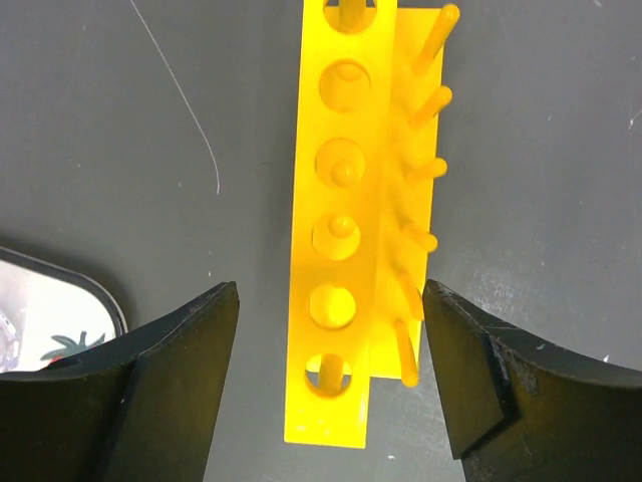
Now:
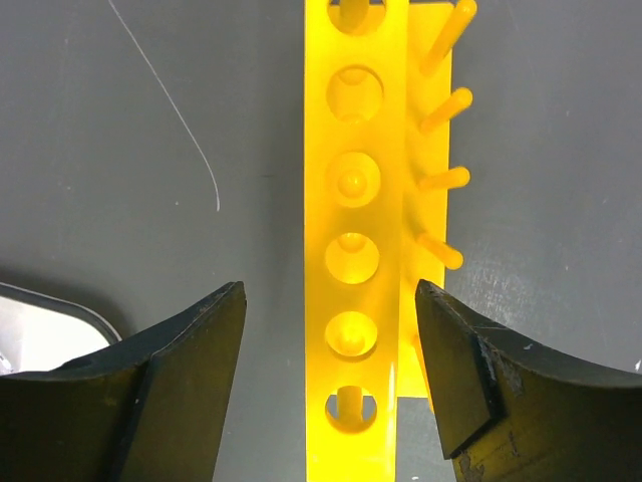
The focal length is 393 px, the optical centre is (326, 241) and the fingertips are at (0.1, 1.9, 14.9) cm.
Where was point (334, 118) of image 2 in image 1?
[324, 108]
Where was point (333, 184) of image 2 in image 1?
[322, 170]
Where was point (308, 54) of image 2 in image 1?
[304, 49]
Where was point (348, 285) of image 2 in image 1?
[331, 261]
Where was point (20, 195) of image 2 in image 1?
[33, 170]
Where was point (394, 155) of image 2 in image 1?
[378, 144]
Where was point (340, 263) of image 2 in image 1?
[324, 241]
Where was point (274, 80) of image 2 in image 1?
[275, 74]
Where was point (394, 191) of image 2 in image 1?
[378, 178]
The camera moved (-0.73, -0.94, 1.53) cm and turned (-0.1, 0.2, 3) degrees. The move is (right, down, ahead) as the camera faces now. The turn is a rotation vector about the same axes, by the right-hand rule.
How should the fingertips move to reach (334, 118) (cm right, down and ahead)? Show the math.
In image 1: (324, 108)
Lens distortion: small
With the camera's turn undone = (324, 108) rotated by (0.1, -0.2, -3) degrees = (316, 108)
Shift in x = 316 - 334 = -18 px
Pixels from centre = 316 - 326 = -10 px
Depth = (focal length * move right - pixels from centre * move ahead) / shift = (393 * (-0.73) - (-10) * 1.53) / (-18) = (-286.89 - (-15.3)) / (-18) = -271.59 / (-18) = 15.1 cm
Right of the camera = (x - centre x) * depth / focal length = (334 - 326) * 15.1 / 393 = 0.3 cm
Down from the camera = (y - centre y) * depth / focal length = (118 - 241) * 15.1 / 393 = -4.7 cm
From the fingertips = (right, down, depth) - fingertips = (0.3, -4.7, 15.1) - (0.1, 1.9, 14.9) = (0.2, -6.6, 0.2) cm
Would closing now pinch that exact spot? no
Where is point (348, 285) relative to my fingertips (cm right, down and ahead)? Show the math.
In image 1: (331, 261)
Lens distortion: small
With the camera's turn undone = (331, 261) rotated by (0.1, -0.2, -3) degrees = (331, 260)
Shift in y = 260 - 285 = -25 px
Pixels from centre = 260 - 241 = 19 px
Depth = (focal length * move down - pixels from centre * move ahead) / shift = (393 * (-0.94) - 19 * 1.53) / (-25) = (-369.42 - 29.07) / (-25) = -398.49 / (-25) = 15.9 cm
Right of the camera = (x - centre x) * depth / focal length = (348 - 326) * 15.9 / 393 = 0.9 cm
Down from the camera = (y - centre y) * depth / focal length = (285 - 241) * 15.9 / 393 = 1.8 cm
From the fingertips = (right, down, depth) - fingertips = (0.9, 1.8, 15.9) - (0.1, 1.9, 14.9) = (0.8, -0.1, 1.0) cm
Would closing now pinch that exact spot? maybe
